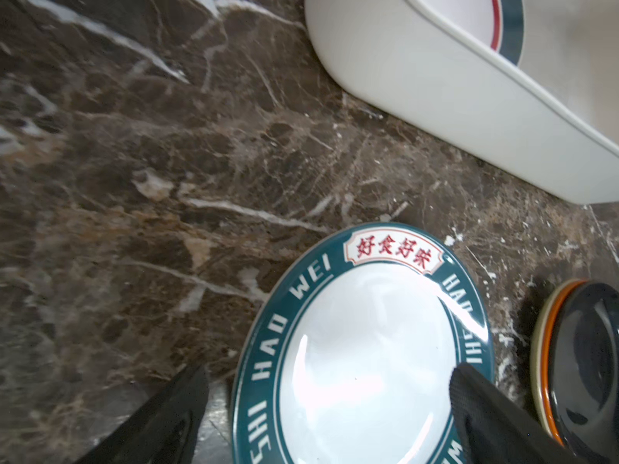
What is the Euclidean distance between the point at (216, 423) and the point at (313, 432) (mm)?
Roughly 52mm.
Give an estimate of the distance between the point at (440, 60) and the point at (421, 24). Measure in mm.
Roughly 22mm.
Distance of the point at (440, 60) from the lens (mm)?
Roughly 124mm.
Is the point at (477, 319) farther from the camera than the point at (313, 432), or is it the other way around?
The point at (477, 319).
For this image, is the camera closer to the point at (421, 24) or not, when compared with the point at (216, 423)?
Yes.
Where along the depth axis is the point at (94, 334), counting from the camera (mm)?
Roughly 121mm.
